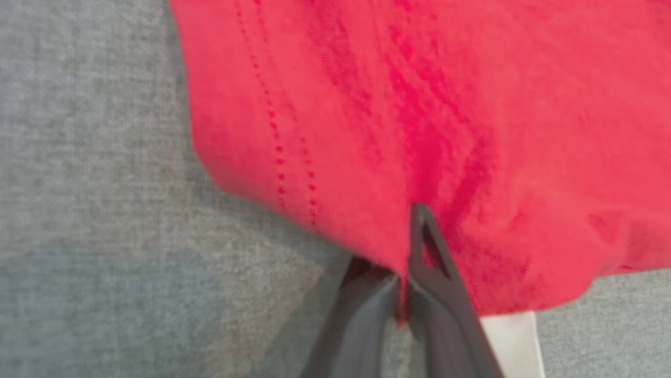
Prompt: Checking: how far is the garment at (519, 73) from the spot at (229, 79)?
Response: 7.7 centimeters

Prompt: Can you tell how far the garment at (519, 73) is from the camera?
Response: 11.0 centimeters

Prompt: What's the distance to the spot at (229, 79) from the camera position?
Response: 8.4 centimeters

